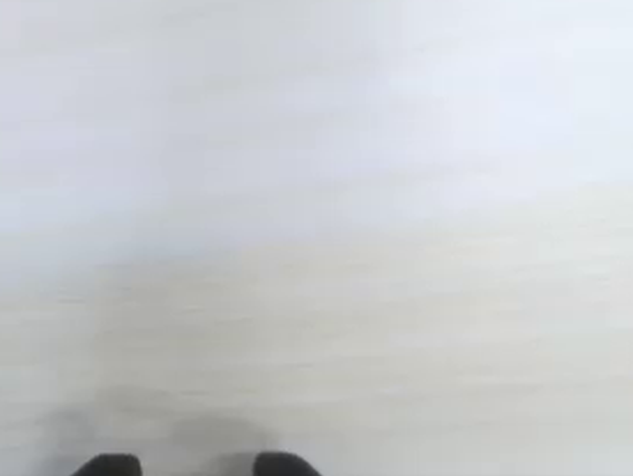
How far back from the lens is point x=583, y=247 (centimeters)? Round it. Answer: 13 cm
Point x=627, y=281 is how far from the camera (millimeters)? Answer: 129 mm
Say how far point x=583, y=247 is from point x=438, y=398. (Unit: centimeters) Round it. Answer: 3 cm
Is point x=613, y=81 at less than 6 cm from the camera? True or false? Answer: False
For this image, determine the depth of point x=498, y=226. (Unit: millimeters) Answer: 127 mm
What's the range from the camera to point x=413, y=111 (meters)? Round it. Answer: 0.13 m
